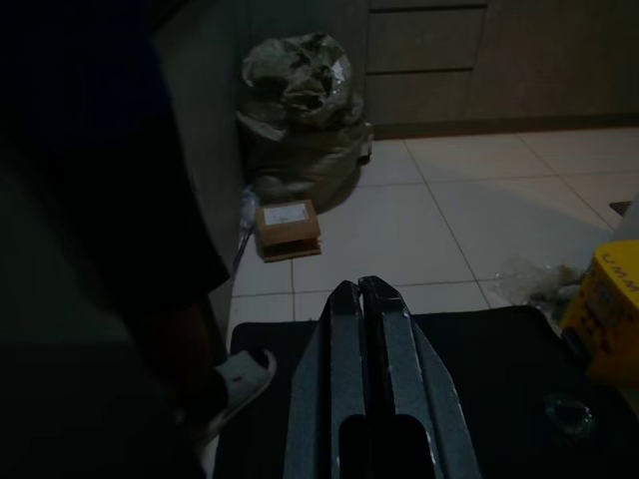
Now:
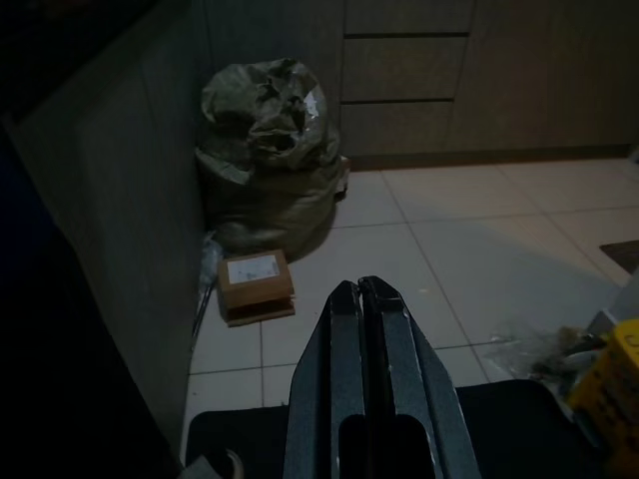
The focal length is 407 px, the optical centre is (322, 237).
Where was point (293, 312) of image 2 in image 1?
[319, 252]
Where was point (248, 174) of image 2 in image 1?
[282, 132]
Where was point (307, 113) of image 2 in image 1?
[333, 78]
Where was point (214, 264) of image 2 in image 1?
[252, 212]
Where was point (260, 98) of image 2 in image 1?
[293, 64]
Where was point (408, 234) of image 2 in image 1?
[426, 192]
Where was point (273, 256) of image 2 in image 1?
[302, 205]
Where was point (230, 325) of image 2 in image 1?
[265, 261]
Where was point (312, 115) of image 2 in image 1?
[338, 79]
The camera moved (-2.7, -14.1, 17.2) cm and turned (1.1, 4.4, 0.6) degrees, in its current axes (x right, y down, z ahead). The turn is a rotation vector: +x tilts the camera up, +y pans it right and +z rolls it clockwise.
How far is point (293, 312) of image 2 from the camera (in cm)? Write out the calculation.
In image 1: (319, 252)
Lens distortion: small
With the camera's turn undone = (319, 252) rotated by (-1.1, -4.4, -0.6) degrees = (288, 260)
Parallax in y = 260 - 312 = -52 px
Pixels from centre = 260 - 237 = 23 px
Depth = (focal length * move down - pixels from centre * move ahead) / parallax = (407 * (-14.1) - 23 * 17.2) / (-52) = (-5738.7 - 395.6) / (-52) = -6134.3 / (-52) = 118.0 cm
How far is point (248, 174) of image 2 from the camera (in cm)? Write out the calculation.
In image 1: (282, 132)
Lens distortion: small
With the camera's turn undone = (282, 132) rotated by (-1.1, -4.4, -0.6) degrees = (249, 140)
Parallax in y = 140 - 174 = -34 px
Pixels from centre = 140 - 237 = -97 px
Depth = (focal length * move down - pixels from centre * move ahead) / parallax = (407 * (-14.1) - (-97) * 17.2) / (-34) = (-5738.7 - (-1668.4)) / (-34) = -4070.3 / (-34) = 119.7 cm
